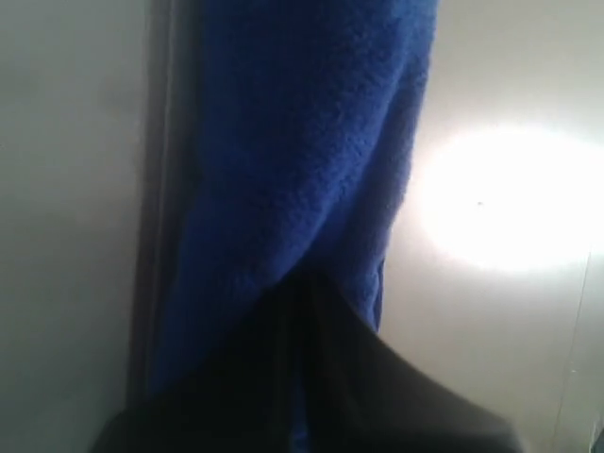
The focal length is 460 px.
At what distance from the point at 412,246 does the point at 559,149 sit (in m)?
0.19

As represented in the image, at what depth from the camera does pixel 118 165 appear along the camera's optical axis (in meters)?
0.10

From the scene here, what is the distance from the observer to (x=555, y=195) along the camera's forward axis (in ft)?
1.09

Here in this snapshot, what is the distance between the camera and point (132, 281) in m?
0.11

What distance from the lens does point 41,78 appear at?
0.09 meters

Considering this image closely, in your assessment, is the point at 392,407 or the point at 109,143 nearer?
the point at 392,407

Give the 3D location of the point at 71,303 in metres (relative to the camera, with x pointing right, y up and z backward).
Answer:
(-0.050, -0.021, -0.102)

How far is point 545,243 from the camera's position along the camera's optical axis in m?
0.33

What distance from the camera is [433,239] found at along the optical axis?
213 mm

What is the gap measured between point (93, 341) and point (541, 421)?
399 millimetres

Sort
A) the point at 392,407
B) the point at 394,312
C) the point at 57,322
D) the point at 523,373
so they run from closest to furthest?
the point at 392,407 < the point at 57,322 < the point at 394,312 < the point at 523,373

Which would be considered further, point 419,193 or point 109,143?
point 419,193

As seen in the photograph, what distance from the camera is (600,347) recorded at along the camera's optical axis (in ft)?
1.71

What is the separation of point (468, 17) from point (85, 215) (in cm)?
18.1

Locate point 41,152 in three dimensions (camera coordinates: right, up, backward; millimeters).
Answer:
(-51, 11, -93)

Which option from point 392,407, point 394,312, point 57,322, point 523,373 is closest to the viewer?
point 392,407

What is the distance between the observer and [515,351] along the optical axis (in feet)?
1.03

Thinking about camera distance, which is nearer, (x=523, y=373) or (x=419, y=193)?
(x=419, y=193)

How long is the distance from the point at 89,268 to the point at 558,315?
384 mm

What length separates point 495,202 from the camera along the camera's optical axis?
25.8 centimetres

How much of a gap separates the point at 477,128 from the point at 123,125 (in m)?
0.18

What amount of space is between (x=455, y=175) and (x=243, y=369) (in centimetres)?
17.2

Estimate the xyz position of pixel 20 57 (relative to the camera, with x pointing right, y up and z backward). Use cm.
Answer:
(-5.3, 2.8, -8.8)
